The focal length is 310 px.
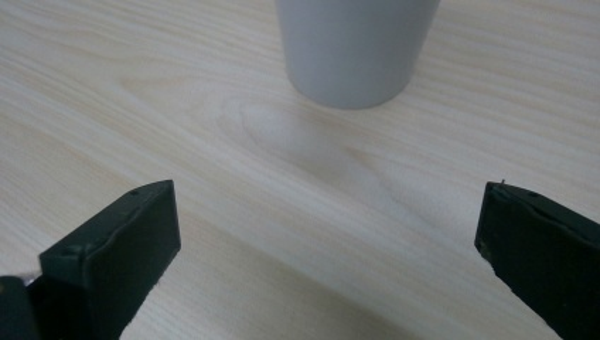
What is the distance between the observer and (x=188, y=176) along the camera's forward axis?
0.170 meters

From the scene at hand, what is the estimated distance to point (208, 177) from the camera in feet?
0.553

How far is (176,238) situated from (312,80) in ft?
0.387

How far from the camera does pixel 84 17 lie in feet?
0.778

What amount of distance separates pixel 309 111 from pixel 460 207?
0.317ft

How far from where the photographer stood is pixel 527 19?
0.666 feet

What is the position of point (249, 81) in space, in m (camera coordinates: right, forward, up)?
(-0.032, 0.197, 0.056)

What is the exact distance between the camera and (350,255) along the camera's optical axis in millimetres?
145

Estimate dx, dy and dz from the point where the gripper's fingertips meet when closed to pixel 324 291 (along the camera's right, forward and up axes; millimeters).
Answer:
(3, 27, -49)

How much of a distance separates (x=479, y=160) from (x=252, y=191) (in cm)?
12.1

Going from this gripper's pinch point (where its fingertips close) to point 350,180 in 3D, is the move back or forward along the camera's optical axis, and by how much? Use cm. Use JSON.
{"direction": "forward", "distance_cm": 4.9}

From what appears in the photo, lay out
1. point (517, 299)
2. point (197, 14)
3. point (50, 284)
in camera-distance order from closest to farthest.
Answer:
point (50, 284), point (517, 299), point (197, 14)

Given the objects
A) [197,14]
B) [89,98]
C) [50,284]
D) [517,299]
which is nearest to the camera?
[50,284]

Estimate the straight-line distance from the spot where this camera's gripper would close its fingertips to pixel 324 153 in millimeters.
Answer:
60

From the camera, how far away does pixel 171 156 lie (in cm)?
17.6

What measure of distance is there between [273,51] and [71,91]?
13.8cm

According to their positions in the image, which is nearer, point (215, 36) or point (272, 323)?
point (272, 323)

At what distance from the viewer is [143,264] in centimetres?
6.9

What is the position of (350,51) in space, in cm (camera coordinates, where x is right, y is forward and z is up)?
(2.4, 14.4, 5.5)

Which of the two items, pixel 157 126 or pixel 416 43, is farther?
pixel 157 126

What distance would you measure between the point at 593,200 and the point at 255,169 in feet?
0.554

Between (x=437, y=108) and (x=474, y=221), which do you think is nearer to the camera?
(x=474, y=221)

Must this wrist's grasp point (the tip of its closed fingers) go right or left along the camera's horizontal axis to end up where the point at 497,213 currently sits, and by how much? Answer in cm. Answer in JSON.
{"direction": "right", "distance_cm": 4.1}

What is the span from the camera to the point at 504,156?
16.2 centimetres

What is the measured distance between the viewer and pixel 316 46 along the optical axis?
148mm

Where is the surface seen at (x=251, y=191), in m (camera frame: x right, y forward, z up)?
(-0.026, 0.163, -0.012)

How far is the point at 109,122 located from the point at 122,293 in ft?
0.528
